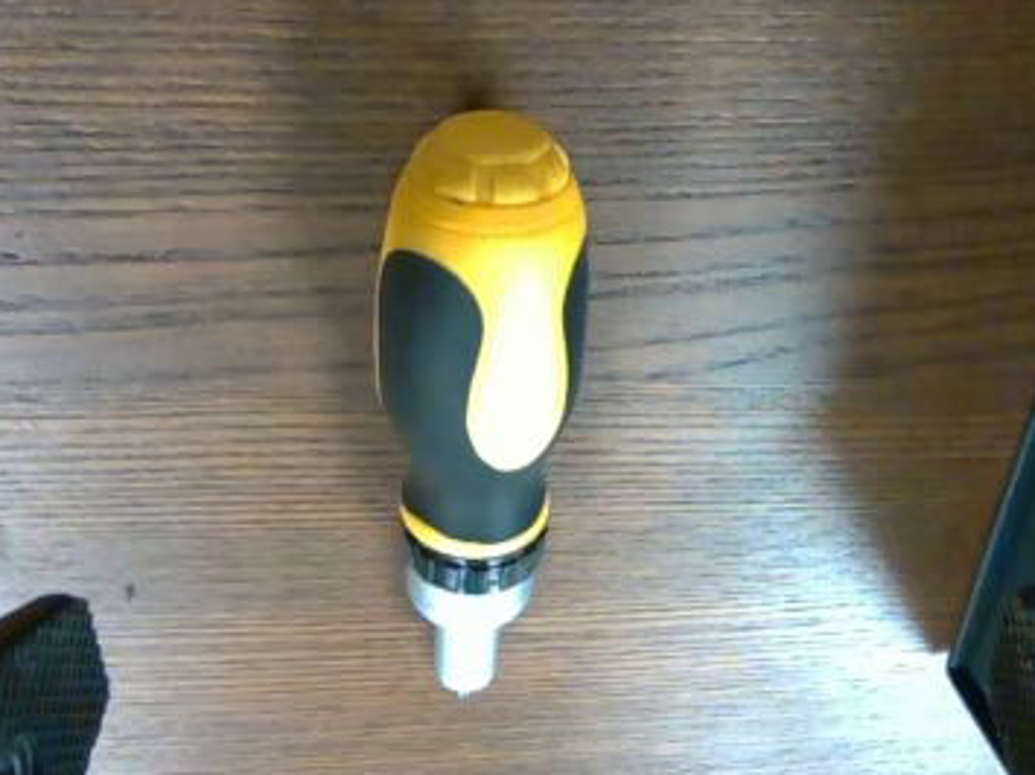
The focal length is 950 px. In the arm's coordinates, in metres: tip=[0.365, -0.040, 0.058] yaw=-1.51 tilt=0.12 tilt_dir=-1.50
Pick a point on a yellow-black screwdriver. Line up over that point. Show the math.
Yellow-black screwdriver: pixel (482, 278)
Spot straight below the gripper: (514, 428)
Error right in the picture ≈ -0.004 m
Error up in the picture ≈ 0.023 m
Picture right, in the arm's axes = (cos(yaw), sin(yaw)) = (cos(-1.51), sin(-1.51)) = (0.061, -0.998)
Picture up, in the arm's axes = (-sin(yaw), cos(yaw)) = (0.998, 0.061)
Move = error right × picture right + error up × picture up = -0.004 × (0.061, -0.998) + 0.023 × (0.998, 0.061) = (0.023, 0.005) m
New position = tip + move = (0.365, -0.040) + (0.023, 0.005) = (0.388, -0.035) m
Distance to move = √(0.023² + 0.005²) = 0.024 m
Lined up before moving (within 0.02 m)? 0.024 ≥ 0.02, so no
